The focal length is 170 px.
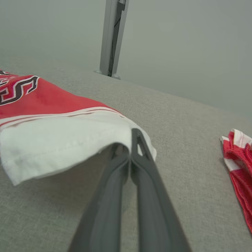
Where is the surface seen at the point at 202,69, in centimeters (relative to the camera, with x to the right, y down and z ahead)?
(27.9, -20.8, 61.0)

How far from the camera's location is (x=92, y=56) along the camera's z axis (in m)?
0.667

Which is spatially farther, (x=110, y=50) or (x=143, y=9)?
(x=110, y=50)

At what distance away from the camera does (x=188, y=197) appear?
183 mm

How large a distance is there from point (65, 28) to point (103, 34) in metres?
0.147

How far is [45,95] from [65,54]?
21.68 inches

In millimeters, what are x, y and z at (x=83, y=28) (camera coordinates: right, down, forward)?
(-151, -352, 615)

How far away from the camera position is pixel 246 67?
1.876 feet

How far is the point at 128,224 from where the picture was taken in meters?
0.152

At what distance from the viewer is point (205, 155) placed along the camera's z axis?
239 mm

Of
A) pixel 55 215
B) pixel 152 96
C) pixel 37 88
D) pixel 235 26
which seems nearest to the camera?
pixel 55 215

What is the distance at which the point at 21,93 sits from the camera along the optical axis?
0.700 ft

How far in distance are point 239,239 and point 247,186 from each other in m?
0.061

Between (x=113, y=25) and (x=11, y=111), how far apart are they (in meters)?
0.534

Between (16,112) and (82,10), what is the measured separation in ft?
1.787

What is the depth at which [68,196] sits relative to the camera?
0.528ft

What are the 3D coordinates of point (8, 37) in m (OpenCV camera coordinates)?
(-0.472, -0.357, 0.689)

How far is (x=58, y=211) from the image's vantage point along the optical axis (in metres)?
0.150

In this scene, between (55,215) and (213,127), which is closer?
(55,215)

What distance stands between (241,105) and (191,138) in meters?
0.528

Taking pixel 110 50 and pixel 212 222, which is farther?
pixel 110 50

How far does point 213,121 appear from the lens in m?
0.324

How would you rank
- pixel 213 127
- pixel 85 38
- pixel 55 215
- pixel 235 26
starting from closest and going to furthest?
pixel 55 215 → pixel 213 127 → pixel 235 26 → pixel 85 38
